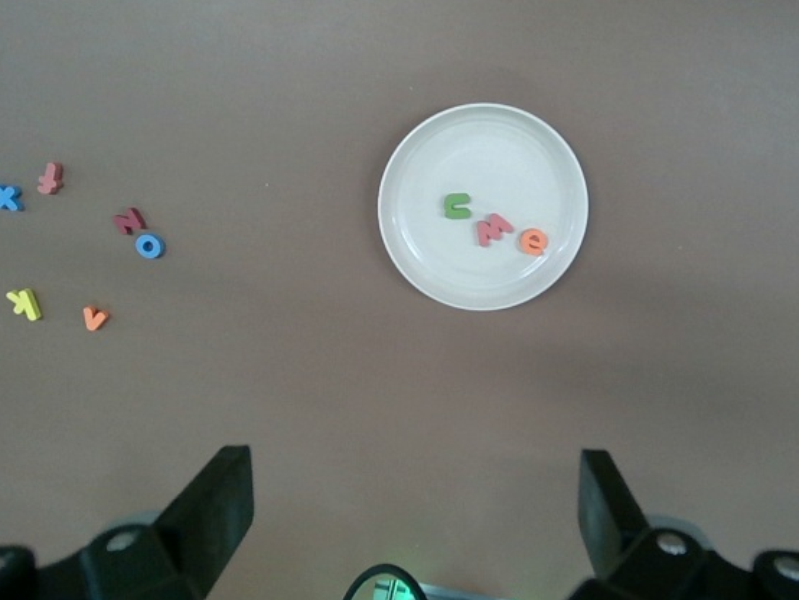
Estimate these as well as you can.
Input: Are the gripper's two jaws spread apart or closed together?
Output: Spread apart
Input: Ignoring left-right and up-down, how far ahead of the fingers along the approach axis is the beige plate at <410, 250>, in cm? No need to be exact.
Output: 39
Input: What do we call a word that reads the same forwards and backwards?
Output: It is called a palindrome.
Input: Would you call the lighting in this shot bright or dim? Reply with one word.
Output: Dim
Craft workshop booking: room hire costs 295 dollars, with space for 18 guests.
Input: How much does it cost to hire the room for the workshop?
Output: Hiring the room costs 295 dollars.
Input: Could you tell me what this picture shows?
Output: A robot gripper is held over a plain brownish-grey surface with a round plate and several small colourful letters on it.
Input: Relative to the gripper's current aim, how far over and up or down is the beige plate at <410, 250>, in cm? No need to be exact. Count left and up as positive.
Output: (3, 2)
